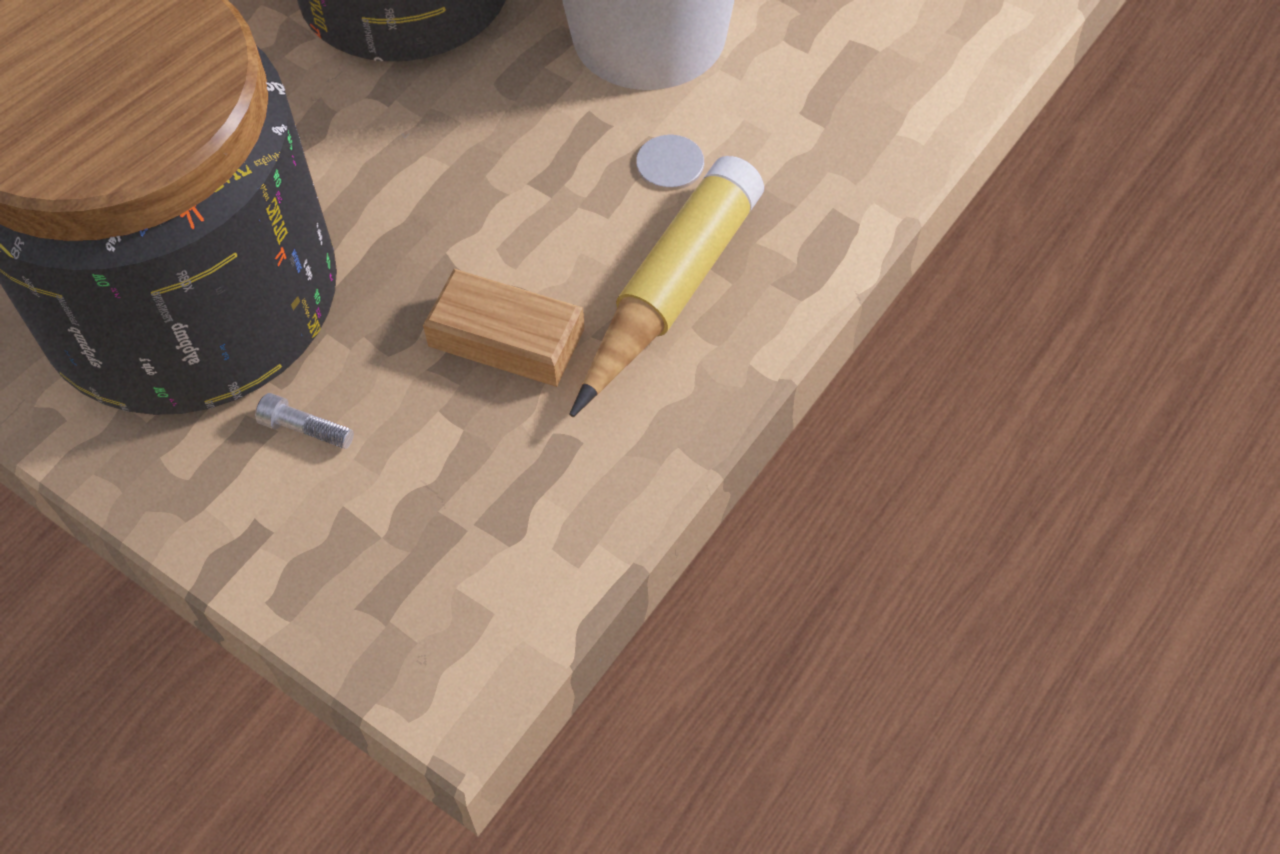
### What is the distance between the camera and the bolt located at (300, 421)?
Relative to the camera, the bolt located at (300, 421) sits at a depth of 43.5 centimeters.

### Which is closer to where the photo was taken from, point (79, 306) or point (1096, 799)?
Comparing point (79, 306) with point (1096, 799), the nearer to the camera is point (79, 306).

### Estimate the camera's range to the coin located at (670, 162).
Relative to the camera, the coin located at (670, 162) sits at a depth of 48.7 centimeters.

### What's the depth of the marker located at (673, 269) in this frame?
The photo places the marker located at (673, 269) at a depth of 44.7 centimeters.

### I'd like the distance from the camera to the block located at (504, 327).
Relative to the camera, the block located at (504, 327) sits at a depth of 44.1 centimeters.

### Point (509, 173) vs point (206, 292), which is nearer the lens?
Comparing point (509, 173) with point (206, 292), the nearer to the camera is point (206, 292).

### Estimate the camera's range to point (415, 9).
The z-distance from the camera to point (415, 9) is 48.7 centimeters.

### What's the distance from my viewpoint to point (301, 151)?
Measured from the camera, point (301, 151) is 42.2 centimeters away.

